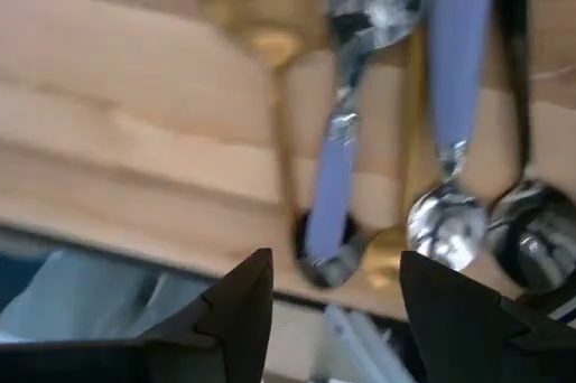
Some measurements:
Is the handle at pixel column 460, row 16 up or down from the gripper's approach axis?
Up

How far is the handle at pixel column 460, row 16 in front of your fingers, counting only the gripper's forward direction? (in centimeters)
Approx. 2.2 centimeters

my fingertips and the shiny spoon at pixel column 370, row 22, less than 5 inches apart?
Yes

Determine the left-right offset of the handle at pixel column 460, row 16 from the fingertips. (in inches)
1.3 inches right

